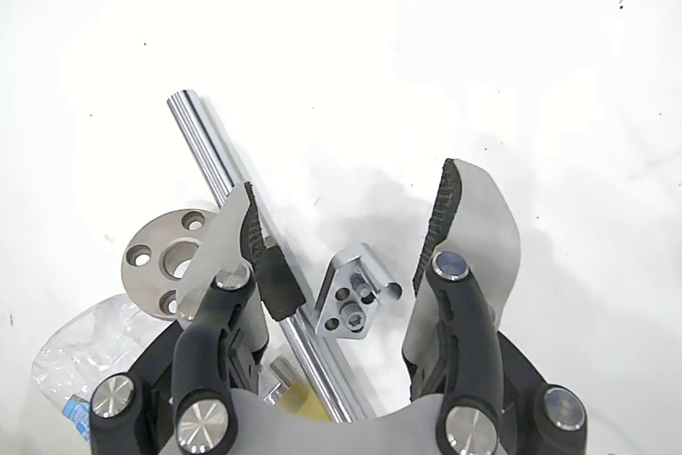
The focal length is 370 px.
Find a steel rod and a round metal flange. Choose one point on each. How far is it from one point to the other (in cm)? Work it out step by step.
Steel rod: at (210, 156), depth ≈ 17.9 cm
Round metal flange: at (158, 258), depth ≈ 17.4 cm
Gap across the image ≈ 5.3 cm
Depth gap = 17.9 - 17.4 = 0.5 cm
Total distance = sqrt(gap across the image^2 + depth gap^2) = sqrt(5.3^2 + 0.5^2) = 5.3 cm
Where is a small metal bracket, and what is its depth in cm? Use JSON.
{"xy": [345, 305], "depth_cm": 15.3}
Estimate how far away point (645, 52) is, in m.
0.12
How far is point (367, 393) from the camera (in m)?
0.17
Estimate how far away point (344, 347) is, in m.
0.17
